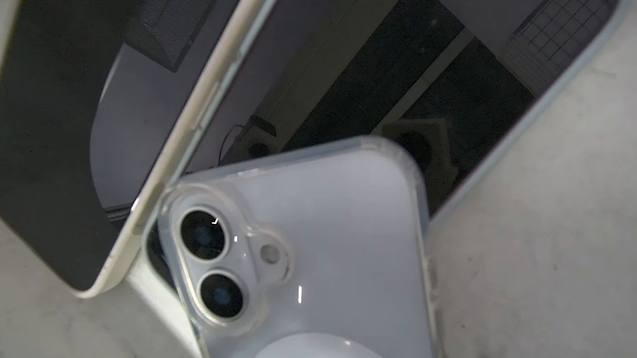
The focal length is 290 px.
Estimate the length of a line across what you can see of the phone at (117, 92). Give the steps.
True size ≈ 7.6 cm
Endpoints: (10, 34), (199, 137)
Apparent size = √((199 - 10)² + (137 - 34)²) = 215 px
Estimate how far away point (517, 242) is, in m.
0.09
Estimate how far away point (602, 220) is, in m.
0.08
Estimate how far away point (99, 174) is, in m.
0.10
